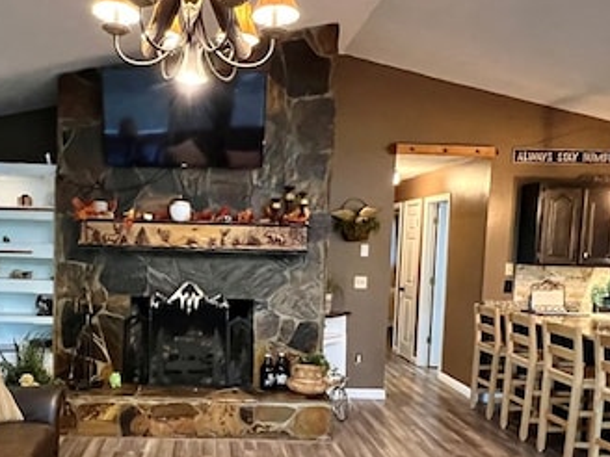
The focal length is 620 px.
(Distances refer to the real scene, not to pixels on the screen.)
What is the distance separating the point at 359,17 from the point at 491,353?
303 cm

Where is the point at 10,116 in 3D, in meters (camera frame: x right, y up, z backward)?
(-2.78, 1.06, -5.57)

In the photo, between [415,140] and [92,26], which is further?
[415,140]

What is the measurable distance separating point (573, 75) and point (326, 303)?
2.69 meters

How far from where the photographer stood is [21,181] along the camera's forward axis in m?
5.22

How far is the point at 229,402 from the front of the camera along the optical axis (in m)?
4.53

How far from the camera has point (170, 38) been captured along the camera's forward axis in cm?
269

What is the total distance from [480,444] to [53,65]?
4.31 m

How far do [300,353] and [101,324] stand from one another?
1.67 metres

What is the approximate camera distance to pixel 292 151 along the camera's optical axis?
5218 millimetres

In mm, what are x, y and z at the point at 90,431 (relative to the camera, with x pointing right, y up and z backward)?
(-1613, -1528, -4332)

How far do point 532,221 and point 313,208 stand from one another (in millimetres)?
2240

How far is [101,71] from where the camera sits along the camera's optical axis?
4.89 metres

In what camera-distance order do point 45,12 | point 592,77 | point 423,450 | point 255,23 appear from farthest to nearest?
point 592,77 > point 423,450 > point 45,12 > point 255,23

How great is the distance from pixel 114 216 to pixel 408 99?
3061 mm

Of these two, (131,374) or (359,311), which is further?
(359,311)

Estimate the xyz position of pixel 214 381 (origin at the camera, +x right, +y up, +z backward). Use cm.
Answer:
(-75, -127, -493)

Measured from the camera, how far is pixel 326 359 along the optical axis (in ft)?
17.6

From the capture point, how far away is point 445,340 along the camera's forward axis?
22.8 ft

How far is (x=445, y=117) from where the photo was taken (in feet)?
20.5

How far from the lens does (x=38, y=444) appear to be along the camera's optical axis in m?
2.76

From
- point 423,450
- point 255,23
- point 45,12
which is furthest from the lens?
point 423,450

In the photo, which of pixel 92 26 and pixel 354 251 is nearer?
pixel 92 26
